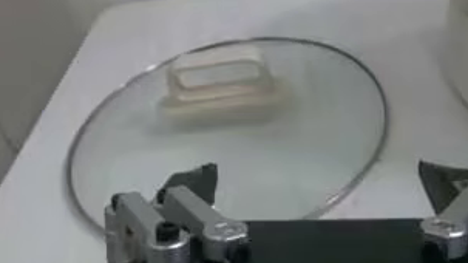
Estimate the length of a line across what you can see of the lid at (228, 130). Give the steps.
True size ≈ 28.4 cm
Edges: (74, 139), (387, 122)
Size in pixels = √((387 - 74)² + (139 - 122)²) = 313 px
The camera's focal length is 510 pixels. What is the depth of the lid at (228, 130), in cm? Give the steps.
Distance = focal length × true size / size in pixels = 510 × 28.4 / 313 = 46.3 cm
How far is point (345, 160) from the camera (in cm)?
39.4
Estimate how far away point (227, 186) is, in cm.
39.0
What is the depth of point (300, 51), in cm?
54.5
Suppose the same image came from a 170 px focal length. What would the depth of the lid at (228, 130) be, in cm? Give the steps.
Distance = focal length × true size / size in pixels = 170 × 28.4 / 313 = 15.4 cm
